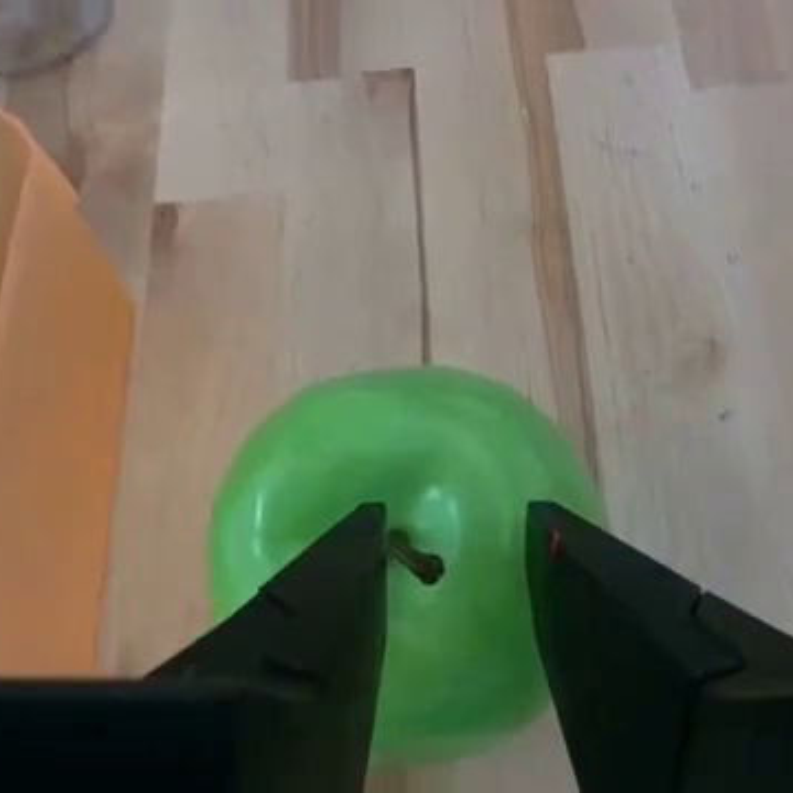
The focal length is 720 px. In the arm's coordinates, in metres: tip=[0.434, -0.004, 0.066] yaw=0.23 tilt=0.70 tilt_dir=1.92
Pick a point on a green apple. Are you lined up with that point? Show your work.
Green apple: at (446, 470)
Going straight down, the gripper lands at: (462, 535)
Gap right in the image ≈ -0.002 m
Gap up in the image ≈ 0.012 m
Image right, in the arm's axes = (cos(yaw), sin(yaw)) = (cos(0.23), sin(0.23)) = (0.974, 0.228)
Image up, in the arm's axes = (-sin(yaw), cos(yaw)) = (-0.228, 0.974)
Move = gap right * image right + gap up * image up = -0.002 * (0.974, 0.228) + 0.012 * (-0.228, 0.974) = (-0.005, 0.011) m
New position = tip + move = (0.434, -0.004) + (-0.005, 0.011) = (0.429, 0.007) m
Distance to move = sqrt((-0.005)^2 + 0.011^2) = 0.012 m
Lined up (within 0.02 m)? 0.012 < 0.02, so yes
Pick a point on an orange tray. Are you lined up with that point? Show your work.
Orange tray: at (16, 441)
Going straight down, the gripper lands at: (462, 535)
Gap right in the image ≈ -0.092 m
Gap up in the image ≈ 0.024 m
Image right, in the arm's axes = (cos(yaw), sin(yaw)) = (cos(0.23), sin(0.23)) = (0.974, 0.228)
Image up, in the arm's axes = (-sin(yaw), cos(yaw)) = (-0.228, 0.974)
Move = gap right * image right + gap up * image up = -0.092 * (0.974, 0.228) + 0.024 * (-0.228, 0.974) = (-0.095, 0.002) m
New position = tip + move = (0.434, -0.004) + (-0.095, 0.002) = (0.339, -0.002) m
Distance to move = sqrt((-0.095)^2 + 0.002^2) = 0.095 m
Lined up (within 0.02 m)? 0.095 >= 0.02, so no
